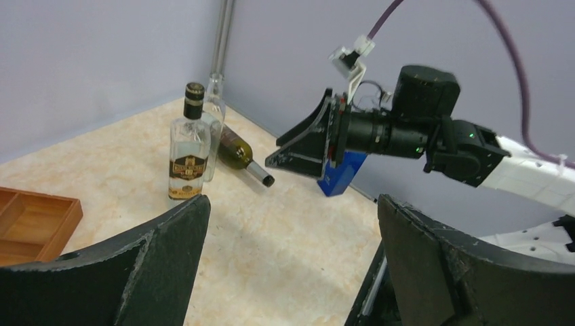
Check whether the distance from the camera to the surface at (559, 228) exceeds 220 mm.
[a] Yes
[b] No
[a] Yes
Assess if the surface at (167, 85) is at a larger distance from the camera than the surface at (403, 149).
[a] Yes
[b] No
[a] Yes
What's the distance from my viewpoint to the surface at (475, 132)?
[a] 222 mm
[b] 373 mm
[b] 373 mm
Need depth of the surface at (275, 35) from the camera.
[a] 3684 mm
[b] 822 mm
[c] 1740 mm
[b] 822 mm
